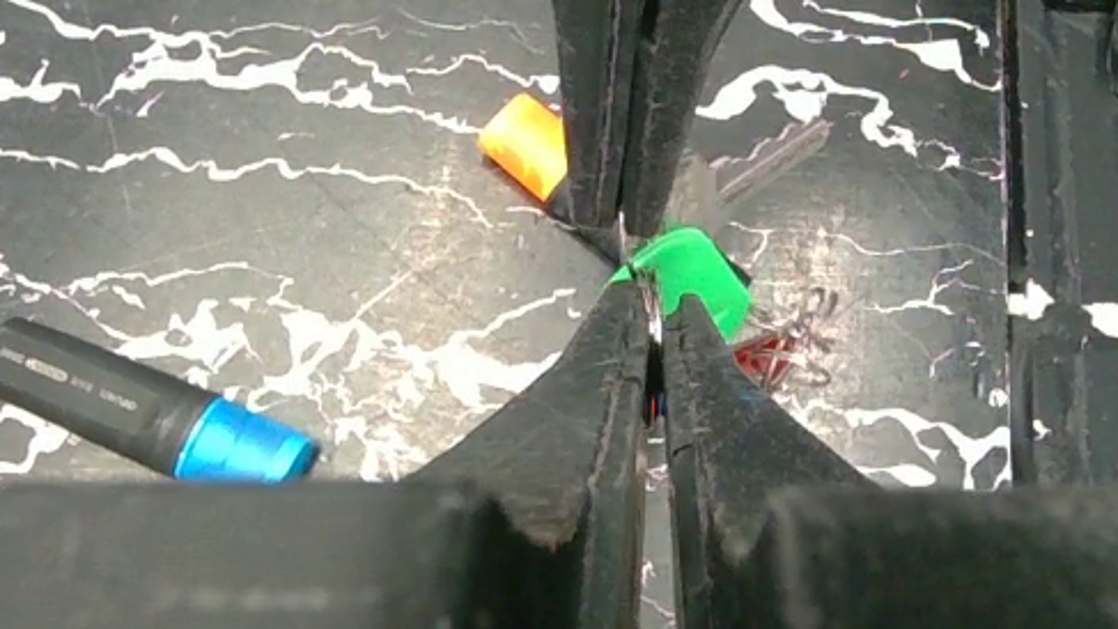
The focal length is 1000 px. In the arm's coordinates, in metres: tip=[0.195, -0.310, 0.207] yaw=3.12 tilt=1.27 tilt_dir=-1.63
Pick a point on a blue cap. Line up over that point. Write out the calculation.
Blue cap: pixel (239, 451)
Spot straight below the gripper: (589, 461)
Gap right in the picture ~ -0.106 m
Gap up in the picture ~ -0.001 m
Picture right, in the arm's axes = (cos(yaw), sin(yaw)) = (cos(3.12), sin(3.12)) = (-1.000, 0.022)
Picture up, in the arm's axes = (-sin(yaw), cos(yaw)) = (-0.022, -1.000)
Move = gap right * picture right + gap up * picture up = -0.106 * (-1.000, 0.022) + (-0.001) * (-0.022, -1.000) = (0.106, -0.001) m
New position = tip + move = (0.195, -0.310) + (0.106, -0.001) = (0.301, -0.311) m
Distance to move = sqrt(0.106**2 + (-0.001)**2) = 0.106 m
Lined up before moving (within 0.02 m)? 0.106 >= 0.02, so no
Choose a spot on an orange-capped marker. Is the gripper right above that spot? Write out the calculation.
Orange-capped marker: pixel (522, 136)
Spot straight below the gripper: (589, 461)
Gap right in the picture ~ -0.027 m
Gap up in the picture ~ 0.105 m
Picture right, in the arm's axes = (cos(yaw), sin(yaw)) = (cos(3.12), sin(3.12)) = (-1.000, 0.022)
Picture up, in the arm's axes = (-sin(yaw), cos(yaw)) = (-0.022, -1.000)
Move = gap right * picture right + gap up * picture up = -0.027 * (-1.000, 0.022) + 0.105 * (-0.022, -1.000) = (0.025, -0.106) m
New position = tip + move = (0.195, -0.310) + (0.025, -0.106) = (0.220, -0.416) m
Distance to move = sqrt(0.025**2 + (-0.106)**2) = 0.109 m
Lined up (within 0.02 m)? 0.109 >= 0.02, so no
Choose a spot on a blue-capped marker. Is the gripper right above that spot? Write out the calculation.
Blue-capped marker: pixel (97, 393)
Spot straight below the gripper: (589, 461)
Gap right in the picture ~ -0.150 m
Gap up in the picture ~ 0.015 m
Picture right, in the arm's axes = (cos(yaw), sin(yaw)) = (cos(3.12), sin(3.12)) = (-1.000, 0.022)
Picture up, in the arm's axes = (-sin(yaw), cos(yaw)) = (-0.022, -1.000)
Move = gap right * picture right + gap up * picture up = -0.150 * (-1.000, 0.022) + 0.015 * (-0.022, -1.000) = (0.150, -0.018) m
New position = tip + move = (0.195, -0.310) + (0.150, -0.018) = (0.345, -0.328) m
Distance to move = sqrt(0.150**2 + (-0.018)**2) = 0.151 m
Lined up (within 0.02 m)? 0.151 >= 0.02, so no
